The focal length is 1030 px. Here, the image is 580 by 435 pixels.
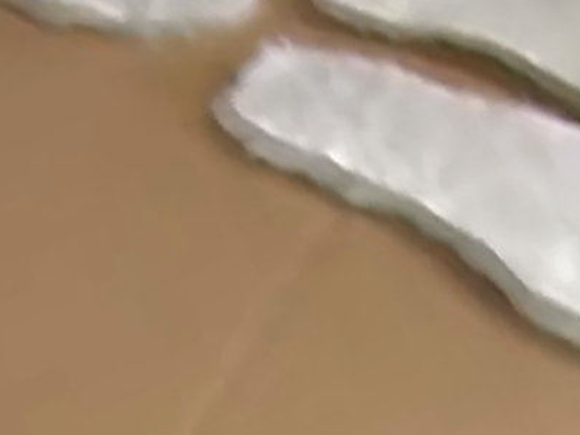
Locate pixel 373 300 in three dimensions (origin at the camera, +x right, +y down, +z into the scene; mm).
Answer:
(35, 36, 471)

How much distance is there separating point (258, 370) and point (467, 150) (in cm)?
14.2

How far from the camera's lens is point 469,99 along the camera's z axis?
52.4cm

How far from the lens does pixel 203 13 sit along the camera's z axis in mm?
567

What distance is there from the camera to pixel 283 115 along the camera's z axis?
1.696 feet

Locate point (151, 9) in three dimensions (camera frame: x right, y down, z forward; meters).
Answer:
(-0.077, -0.116, 0.573)

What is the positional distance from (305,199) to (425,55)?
10.1 centimetres

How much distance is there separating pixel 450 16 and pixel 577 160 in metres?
0.104

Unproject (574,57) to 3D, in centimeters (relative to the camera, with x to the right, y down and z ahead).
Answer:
(13.5, -7.8, 53.8)

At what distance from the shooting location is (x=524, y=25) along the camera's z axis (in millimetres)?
548

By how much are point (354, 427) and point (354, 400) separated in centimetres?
1.2

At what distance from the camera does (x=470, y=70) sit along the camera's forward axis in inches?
21.14

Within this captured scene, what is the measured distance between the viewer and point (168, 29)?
0.567m

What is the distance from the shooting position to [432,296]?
0.466m

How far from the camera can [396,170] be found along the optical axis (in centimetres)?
49.5

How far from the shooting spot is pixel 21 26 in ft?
1.950
